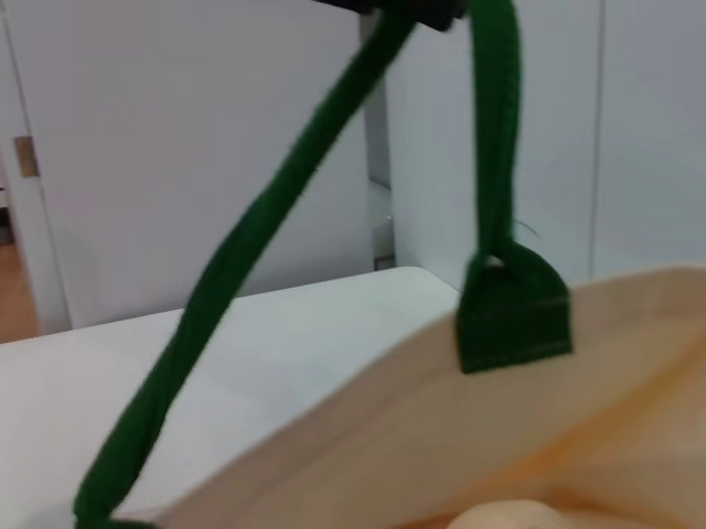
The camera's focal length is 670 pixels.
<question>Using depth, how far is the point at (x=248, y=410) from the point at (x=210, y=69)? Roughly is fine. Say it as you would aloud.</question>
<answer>forty-one centimetres</answer>
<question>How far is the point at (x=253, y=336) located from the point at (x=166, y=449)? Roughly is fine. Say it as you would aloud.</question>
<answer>twenty centimetres</answer>
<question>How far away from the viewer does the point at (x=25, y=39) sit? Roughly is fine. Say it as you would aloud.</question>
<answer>sixty-eight centimetres</answer>
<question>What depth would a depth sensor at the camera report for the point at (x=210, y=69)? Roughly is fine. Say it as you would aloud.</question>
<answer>seventy-seven centimetres</answer>
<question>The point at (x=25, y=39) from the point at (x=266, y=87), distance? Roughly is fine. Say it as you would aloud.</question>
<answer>twenty-six centimetres</answer>
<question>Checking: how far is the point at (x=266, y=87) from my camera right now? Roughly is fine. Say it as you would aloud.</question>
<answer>eighty-one centimetres</answer>
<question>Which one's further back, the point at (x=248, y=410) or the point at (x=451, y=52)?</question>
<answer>the point at (x=451, y=52)</answer>
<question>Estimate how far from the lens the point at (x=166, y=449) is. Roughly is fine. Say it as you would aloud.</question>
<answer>fifty-two centimetres</answer>
